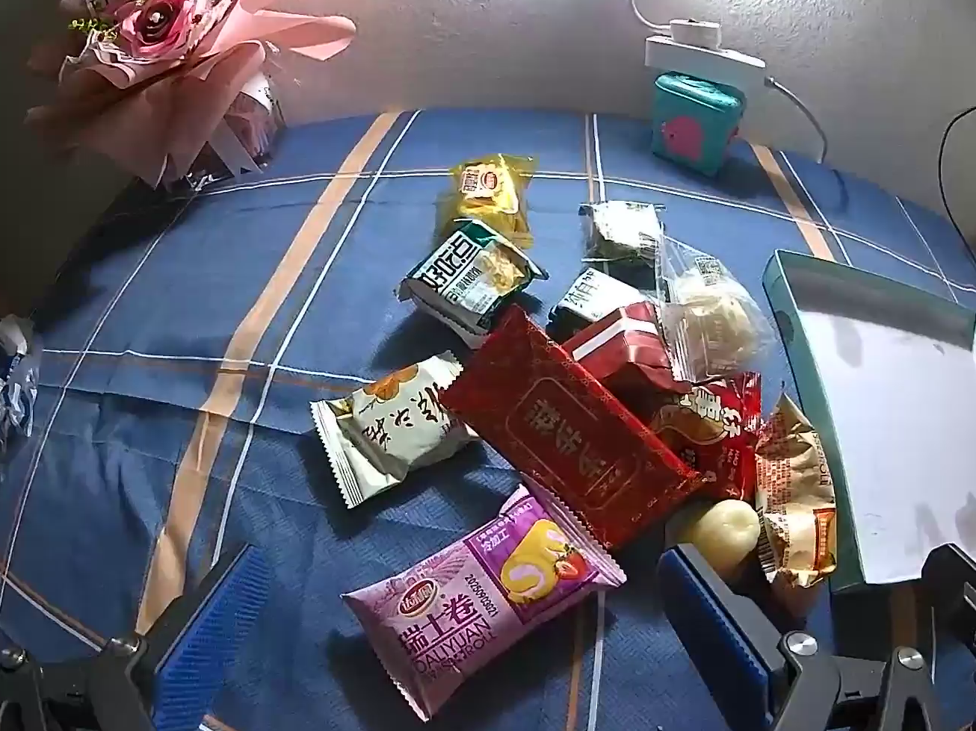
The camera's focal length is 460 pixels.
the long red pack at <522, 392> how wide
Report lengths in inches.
Approximately 2.1 in.
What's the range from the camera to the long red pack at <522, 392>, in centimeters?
The depth is 20.9 cm.
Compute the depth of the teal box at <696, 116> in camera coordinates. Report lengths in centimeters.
31.1 cm from the camera.
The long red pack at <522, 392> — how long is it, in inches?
I'd put the long red pack at <522, 392> at 4.6 in.
